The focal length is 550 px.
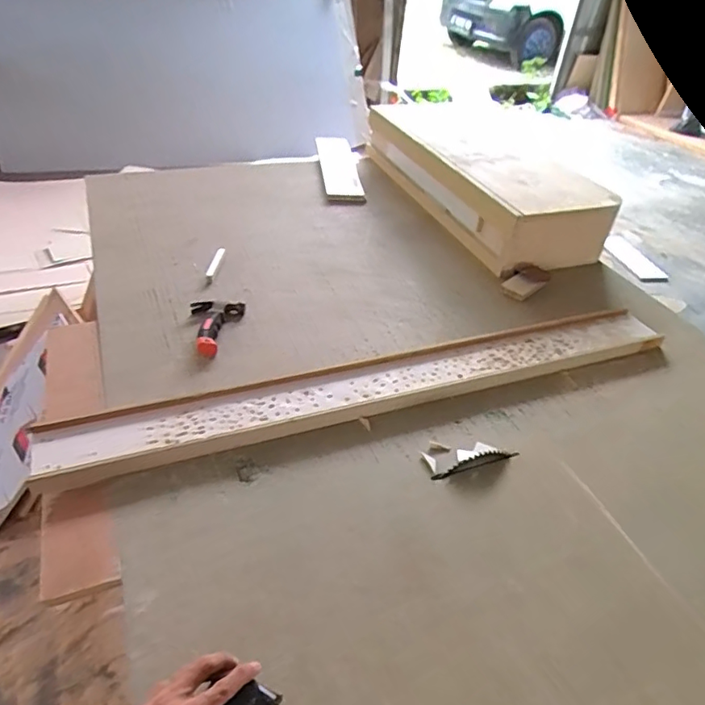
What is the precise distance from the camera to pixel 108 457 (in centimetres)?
77.8

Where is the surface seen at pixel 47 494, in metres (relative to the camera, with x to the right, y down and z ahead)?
(-0.416, 0.194, 0.747)

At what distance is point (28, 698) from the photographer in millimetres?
1245

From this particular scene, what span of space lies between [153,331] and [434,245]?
0.677 meters

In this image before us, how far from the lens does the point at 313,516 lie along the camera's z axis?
76.0 cm

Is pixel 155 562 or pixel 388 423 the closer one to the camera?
pixel 155 562

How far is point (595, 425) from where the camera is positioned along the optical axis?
913 millimetres

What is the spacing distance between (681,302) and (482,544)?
87.65 inches

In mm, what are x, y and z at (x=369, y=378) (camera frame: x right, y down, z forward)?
(29, 46, 954)

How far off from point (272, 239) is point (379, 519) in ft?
2.470

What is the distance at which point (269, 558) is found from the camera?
0.705m

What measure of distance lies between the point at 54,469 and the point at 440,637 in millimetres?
558

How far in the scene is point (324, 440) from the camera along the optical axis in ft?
2.882

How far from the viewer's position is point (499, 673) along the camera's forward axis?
605 millimetres

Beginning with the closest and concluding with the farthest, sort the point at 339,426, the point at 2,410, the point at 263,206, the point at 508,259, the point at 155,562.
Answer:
the point at 155,562, the point at 339,426, the point at 508,259, the point at 263,206, the point at 2,410

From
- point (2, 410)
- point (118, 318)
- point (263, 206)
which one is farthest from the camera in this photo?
point (2, 410)

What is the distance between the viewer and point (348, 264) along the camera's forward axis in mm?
1251

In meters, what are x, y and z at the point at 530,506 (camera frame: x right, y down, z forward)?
(0.255, 0.221, 0.785)

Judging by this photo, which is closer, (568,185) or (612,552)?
(612,552)

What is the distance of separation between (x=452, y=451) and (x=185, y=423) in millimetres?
417

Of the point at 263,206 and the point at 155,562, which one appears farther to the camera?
the point at 263,206

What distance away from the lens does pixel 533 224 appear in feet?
3.908

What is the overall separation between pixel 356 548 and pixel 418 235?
85.6 centimetres
